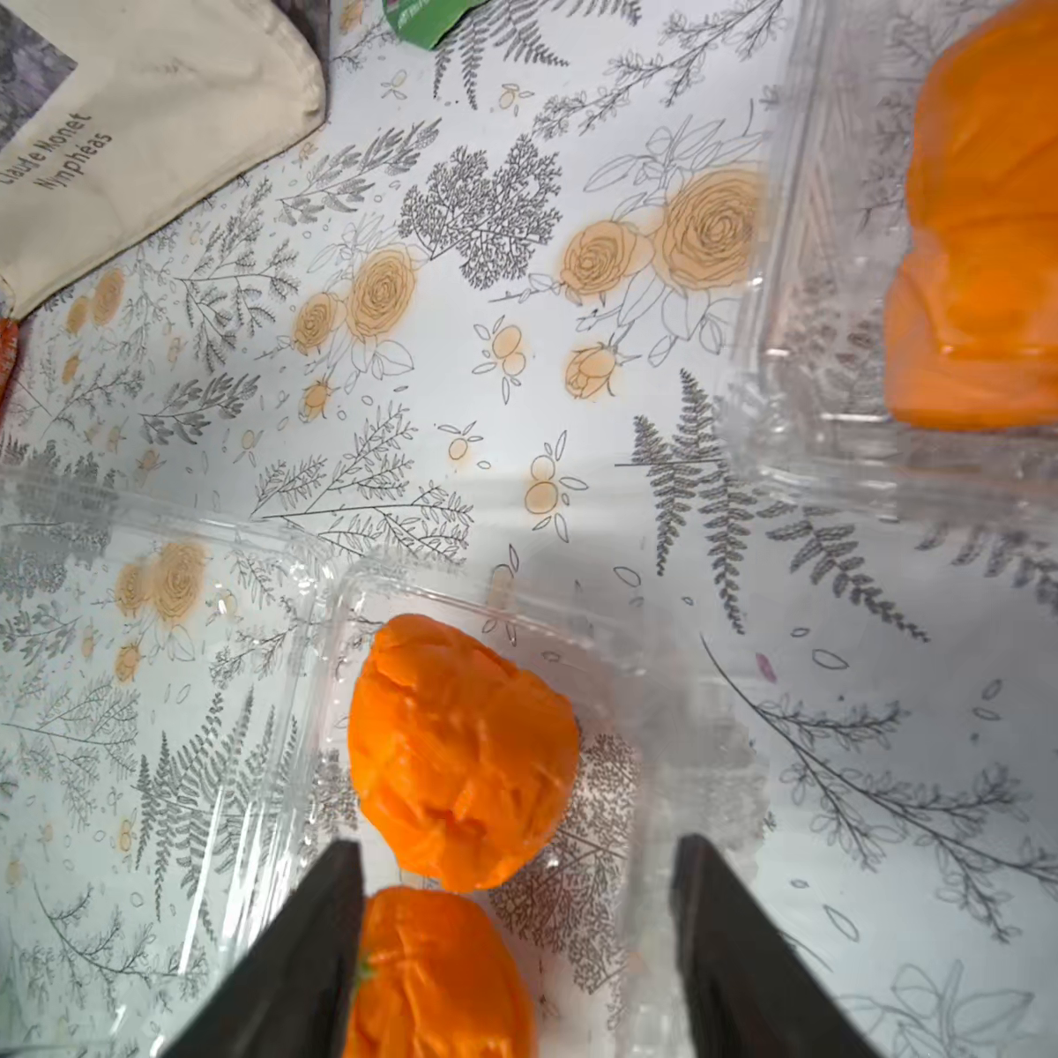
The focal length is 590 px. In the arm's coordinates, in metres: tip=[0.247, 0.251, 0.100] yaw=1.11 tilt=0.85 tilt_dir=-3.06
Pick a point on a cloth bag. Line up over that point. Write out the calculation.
Cloth bag: pixel (169, 138)
Going straight down, the gripper lands at: (669, 789)
Gap right in the image ≈ -0.262 m
Gap up in the image ≈ 0.312 m
Image right, in the arm's axes = (cos(yaw), sin(yaw)) = (cos(1.11), sin(1.11)) = (0.445, 0.896)
Image up, in the arm's axes = (-sin(yaw), cos(yaw)) = (-0.896, 0.445)
Move = gap right × image right + gap up × image up = -0.262 × (0.445, 0.896) + 0.312 × (-0.896, 0.445) = (-0.396, -0.096) m
New position = tip + move = (0.247, 0.251) + (-0.396, -0.096) = (-0.149, 0.155) m
Distance to move = √((-0.396)² + (-0.096)²) = 0.407 m
Lined up to begin with (within 0.02 m)? 0.407 ≥ 0.02, so no
